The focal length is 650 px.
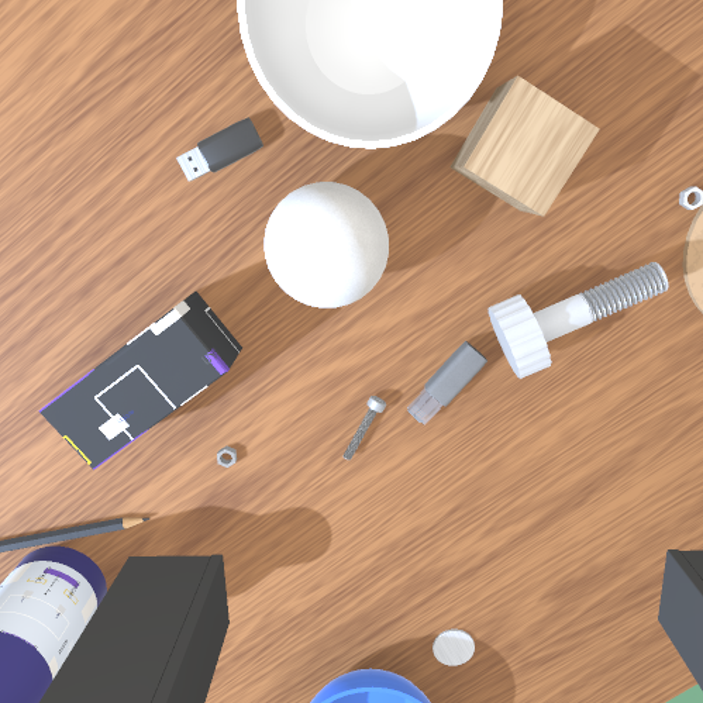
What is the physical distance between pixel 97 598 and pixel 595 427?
0.293 meters

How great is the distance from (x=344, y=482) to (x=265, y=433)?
52 mm

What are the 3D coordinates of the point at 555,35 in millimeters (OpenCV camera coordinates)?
(94, -145, 301)

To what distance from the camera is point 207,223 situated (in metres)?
0.324

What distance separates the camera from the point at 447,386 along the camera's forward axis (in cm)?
33.3

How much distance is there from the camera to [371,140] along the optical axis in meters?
0.281

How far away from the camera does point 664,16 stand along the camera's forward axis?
299 millimetres

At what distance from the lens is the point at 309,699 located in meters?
0.401

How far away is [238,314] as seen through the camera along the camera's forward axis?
0.336m

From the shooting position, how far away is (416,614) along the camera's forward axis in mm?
384

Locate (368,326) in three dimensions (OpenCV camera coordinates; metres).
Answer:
(0.009, -0.013, 0.338)

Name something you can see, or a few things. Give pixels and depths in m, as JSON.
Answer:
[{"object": "bowl", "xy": [369, 47], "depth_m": 0.299}, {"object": "plug", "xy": [447, 382], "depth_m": 0.333}, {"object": "block", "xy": [524, 147], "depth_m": 0.274}, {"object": "bolt", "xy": [567, 316], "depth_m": 0.309}, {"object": "box", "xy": [144, 381], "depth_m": 0.300}, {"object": "ball", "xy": [326, 244], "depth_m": 0.270}]

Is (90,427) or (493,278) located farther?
(493,278)

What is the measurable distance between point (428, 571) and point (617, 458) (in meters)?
0.125

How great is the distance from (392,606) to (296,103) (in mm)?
281

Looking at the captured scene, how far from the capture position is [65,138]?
31.3 cm

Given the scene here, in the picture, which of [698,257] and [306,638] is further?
[306,638]

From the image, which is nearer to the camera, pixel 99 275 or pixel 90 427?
pixel 90 427
